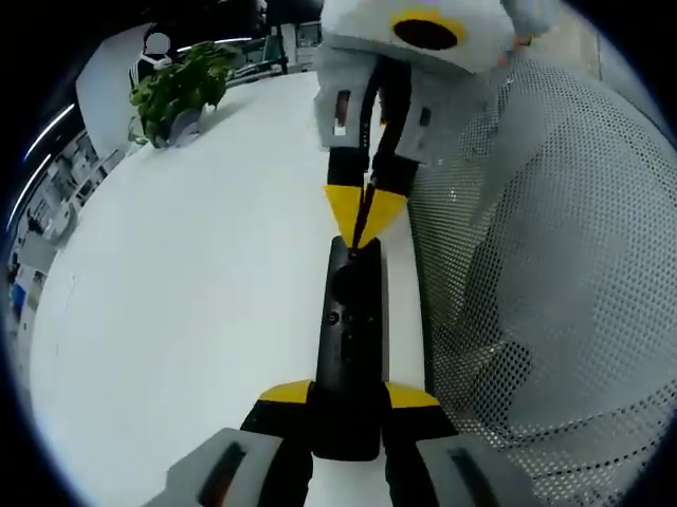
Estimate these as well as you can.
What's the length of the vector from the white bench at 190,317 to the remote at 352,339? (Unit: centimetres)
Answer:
It comes to 14 cm.
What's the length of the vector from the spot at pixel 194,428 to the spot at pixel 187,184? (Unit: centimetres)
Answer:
It comes to 33 cm.
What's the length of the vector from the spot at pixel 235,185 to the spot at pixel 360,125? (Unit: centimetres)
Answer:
It comes to 21 cm.
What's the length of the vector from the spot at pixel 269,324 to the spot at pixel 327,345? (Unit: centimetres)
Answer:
It comes to 5 cm.
